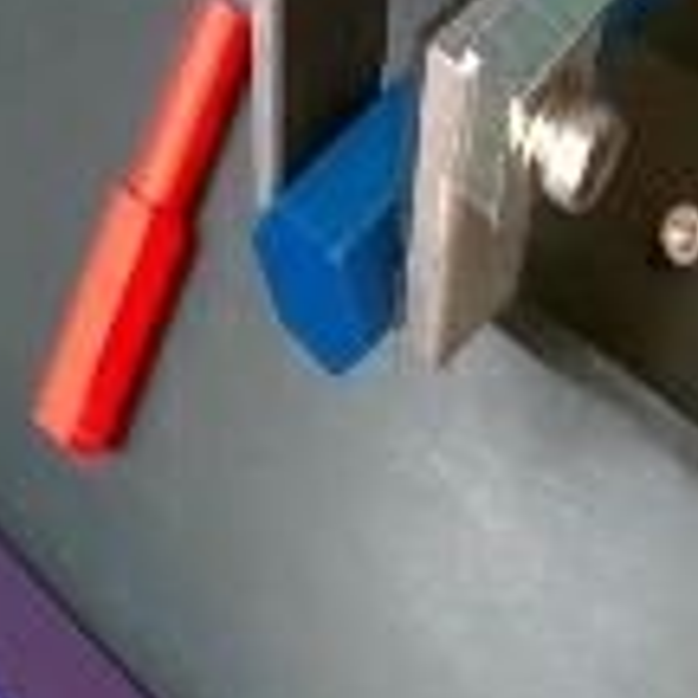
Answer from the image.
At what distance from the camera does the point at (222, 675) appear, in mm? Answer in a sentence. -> The point at (222, 675) lies at roughly 276 mm from the camera.
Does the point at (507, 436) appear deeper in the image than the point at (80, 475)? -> nope
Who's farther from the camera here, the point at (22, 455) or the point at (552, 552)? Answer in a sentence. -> Looking at the point at (22, 455) and the point at (552, 552), the one further back is the point at (22, 455).
